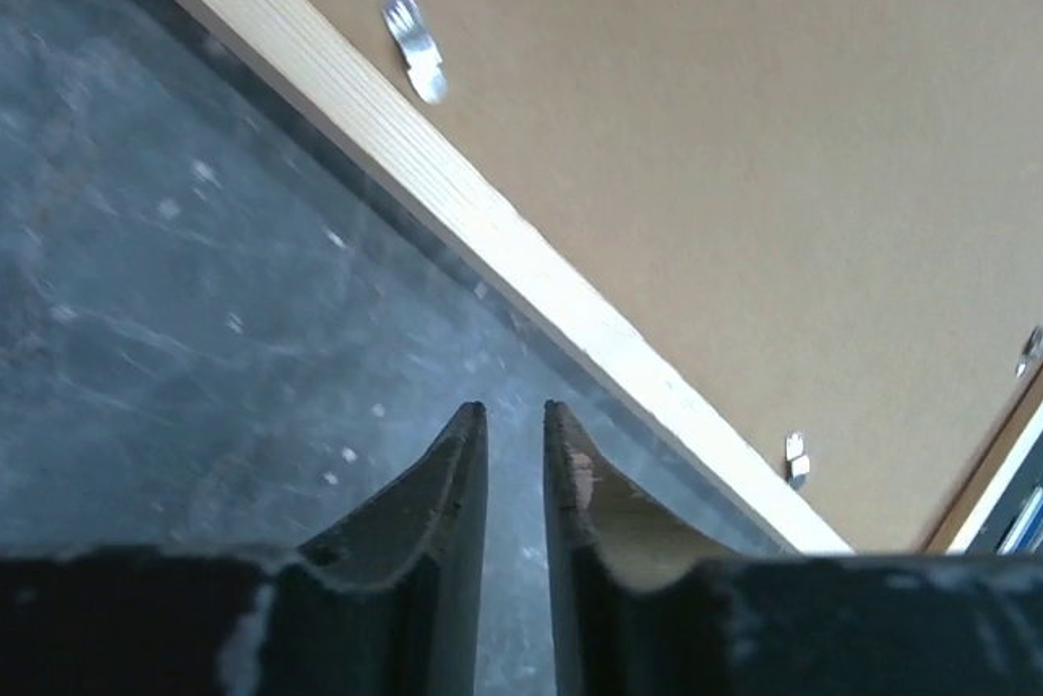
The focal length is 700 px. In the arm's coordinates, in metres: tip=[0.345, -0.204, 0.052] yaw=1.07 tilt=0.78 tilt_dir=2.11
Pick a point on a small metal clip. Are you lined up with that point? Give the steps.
Small metal clip: pixel (403, 18)
Spot straight below the gripper: (439, 364)
Offset right in the picture ≈ -0.011 m
Offset up in the picture ≈ 0.083 m
Picture right, in the arm's axes = (cos(yaw), sin(yaw)) = (cos(1.07), sin(1.07)) = (0.480, 0.877)
Picture up, in the arm's axes = (-sin(yaw), cos(yaw)) = (-0.877, 0.480)
Move = offset right * picture right + offset up * picture up = -0.011 * (0.480, 0.877) + 0.083 * (-0.877, 0.480) = (-0.078, 0.030) m
Target = tip + move = (0.345, -0.204) + (-0.078, 0.030) = (0.267, -0.174) m
Distance to move = sqrt((-0.078)^2 + 0.030^2) = 0.084 m
Lined up (within 0.02 m)? 0.084 >= 0.02, so no
